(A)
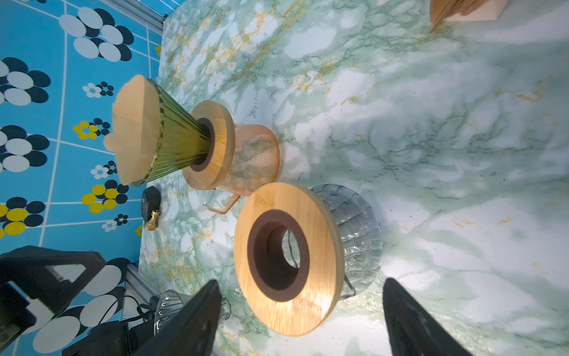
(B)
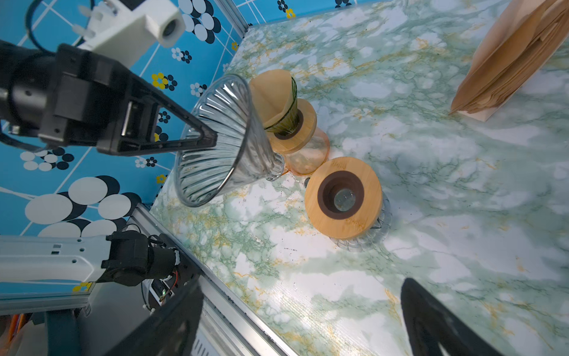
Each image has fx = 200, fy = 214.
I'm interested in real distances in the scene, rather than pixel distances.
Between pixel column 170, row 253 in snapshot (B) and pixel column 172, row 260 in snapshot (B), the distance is 15 millimetres.
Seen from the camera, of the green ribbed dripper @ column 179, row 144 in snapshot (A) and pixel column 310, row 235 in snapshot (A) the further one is the green ribbed dripper @ column 179, row 144 in snapshot (A).
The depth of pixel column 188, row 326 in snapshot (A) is 71 millimetres.
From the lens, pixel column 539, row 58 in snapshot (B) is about 211 millimetres away.
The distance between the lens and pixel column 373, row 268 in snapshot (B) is 298 millimetres.
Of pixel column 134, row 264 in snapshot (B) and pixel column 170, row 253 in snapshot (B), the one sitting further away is pixel column 170, row 253 in snapshot (B).
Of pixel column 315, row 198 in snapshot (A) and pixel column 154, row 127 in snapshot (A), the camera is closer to pixel column 315, row 198 in snapshot (A).
